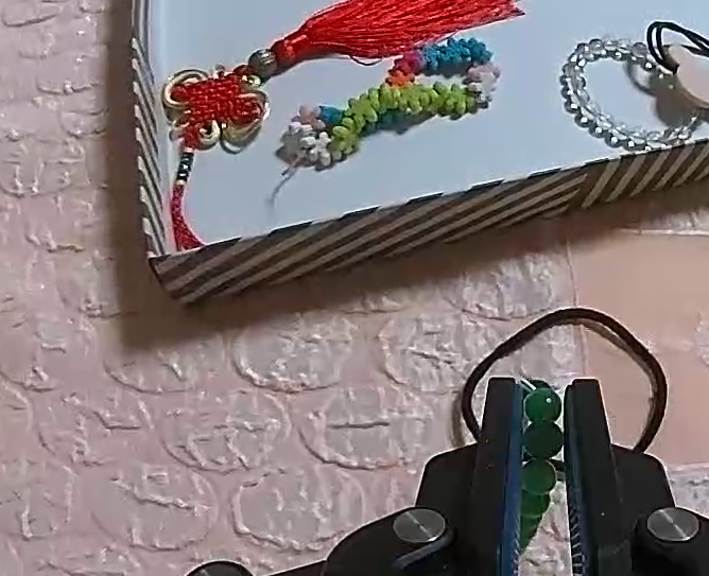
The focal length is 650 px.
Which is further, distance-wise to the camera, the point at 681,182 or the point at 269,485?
the point at 681,182

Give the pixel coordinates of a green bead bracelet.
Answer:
(539, 446)

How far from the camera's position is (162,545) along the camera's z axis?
193 mm

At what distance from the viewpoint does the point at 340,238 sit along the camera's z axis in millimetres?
208

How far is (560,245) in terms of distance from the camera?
23.4 centimetres

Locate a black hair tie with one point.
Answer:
(567, 368)

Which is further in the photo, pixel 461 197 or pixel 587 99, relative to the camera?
pixel 587 99

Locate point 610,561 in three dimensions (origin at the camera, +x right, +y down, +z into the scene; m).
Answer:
(0.030, 0.035, 0.072)

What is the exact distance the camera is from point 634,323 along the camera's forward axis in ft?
0.721

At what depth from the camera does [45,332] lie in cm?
22.4

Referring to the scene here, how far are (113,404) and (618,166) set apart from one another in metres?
0.193

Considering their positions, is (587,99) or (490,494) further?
(587,99)

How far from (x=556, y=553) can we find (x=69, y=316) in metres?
0.186

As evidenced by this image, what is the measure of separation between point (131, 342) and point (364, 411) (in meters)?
0.086

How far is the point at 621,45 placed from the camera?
0.899 feet

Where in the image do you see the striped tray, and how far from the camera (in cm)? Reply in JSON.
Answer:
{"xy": [501, 214], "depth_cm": 22.3}

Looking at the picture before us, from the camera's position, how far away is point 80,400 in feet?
0.702

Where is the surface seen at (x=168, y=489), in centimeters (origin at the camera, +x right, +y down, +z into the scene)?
(-6.3, 6.4, 20.1)

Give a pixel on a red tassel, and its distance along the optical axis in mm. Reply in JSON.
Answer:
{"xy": [375, 17], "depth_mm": 274}

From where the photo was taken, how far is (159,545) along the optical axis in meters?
0.193

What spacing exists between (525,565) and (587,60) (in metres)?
0.216
